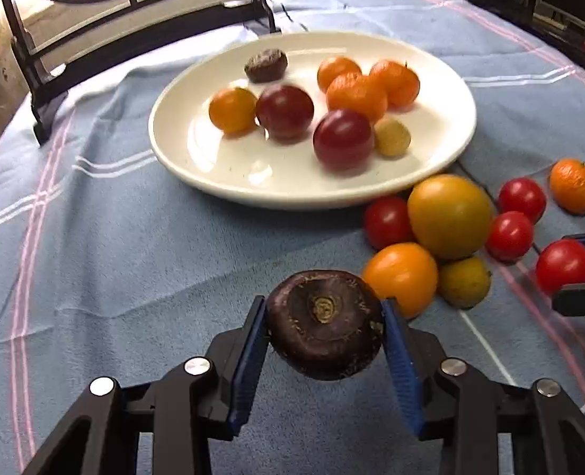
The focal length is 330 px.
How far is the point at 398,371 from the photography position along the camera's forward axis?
89 mm

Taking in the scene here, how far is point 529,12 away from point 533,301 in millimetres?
1294

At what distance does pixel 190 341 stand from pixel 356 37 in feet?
1.054

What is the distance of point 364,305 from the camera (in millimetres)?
108

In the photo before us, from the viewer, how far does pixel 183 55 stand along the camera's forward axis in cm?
39.4

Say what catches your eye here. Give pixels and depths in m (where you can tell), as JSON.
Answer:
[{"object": "dark water chestnut", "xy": [325, 324]}, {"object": "red tomato", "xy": [564, 265], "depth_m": 0.106}, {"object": "blue cloth", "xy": [117, 279], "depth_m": 0.179}, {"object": "lone mandarin", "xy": [575, 185], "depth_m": 0.156}, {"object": "large yellow-orange fruit", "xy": [449, 216], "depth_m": 0.125}]

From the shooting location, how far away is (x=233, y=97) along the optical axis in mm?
221

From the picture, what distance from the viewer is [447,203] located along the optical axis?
0.413ft

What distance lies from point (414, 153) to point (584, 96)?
12.29 inches

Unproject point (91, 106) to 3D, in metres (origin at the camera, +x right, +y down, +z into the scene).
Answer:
(-0.263, -0.163, 0.335)

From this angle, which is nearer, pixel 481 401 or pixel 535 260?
pixel 481 401

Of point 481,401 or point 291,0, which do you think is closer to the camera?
point 481,401

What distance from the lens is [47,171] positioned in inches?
10.40

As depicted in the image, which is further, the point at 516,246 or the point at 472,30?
the point at 472,30

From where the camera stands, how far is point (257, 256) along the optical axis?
180 mm

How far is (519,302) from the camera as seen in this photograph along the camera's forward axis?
142 mm

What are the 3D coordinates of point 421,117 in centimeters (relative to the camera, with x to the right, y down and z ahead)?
(10.3, -9.8, 23.7)

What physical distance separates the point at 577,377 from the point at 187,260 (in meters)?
0.227
